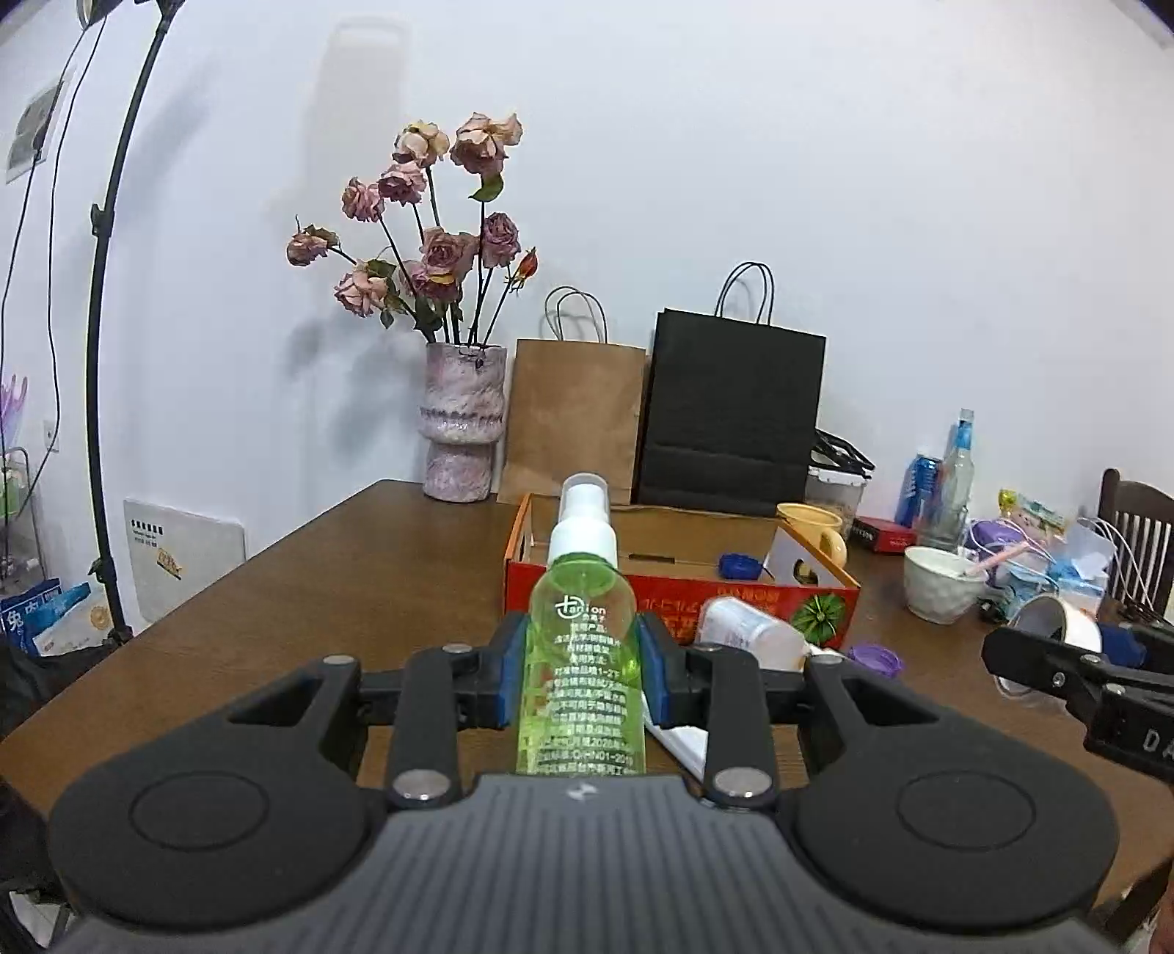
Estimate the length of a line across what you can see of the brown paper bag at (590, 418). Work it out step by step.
Real size ~ 20.6 cm
Opposite edges: (509, 409), (638, 424)
Size in pixels = sqrt((638 - 509)**2 + (424 - 409)**2) = 130 px
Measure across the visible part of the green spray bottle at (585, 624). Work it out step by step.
Real size ~ 2.8 cm
Opposite edges: (529, 624), (633, 624)
Size in pixels = 633 - 529 = 104 px
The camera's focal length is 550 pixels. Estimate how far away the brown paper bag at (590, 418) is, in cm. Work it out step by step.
Distance from the camera = focal length * real size / size in pixels = 550 * 20.6 / 130 = 87.2 cm
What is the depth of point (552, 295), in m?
0.860
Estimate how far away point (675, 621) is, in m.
0.465
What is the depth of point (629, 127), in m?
0.781
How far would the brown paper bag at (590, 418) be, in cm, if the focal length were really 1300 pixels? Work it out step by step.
Distance from the camera = focal length * real size / size in pixels = 1300 * 20.6 / 130 = 206.0 cm
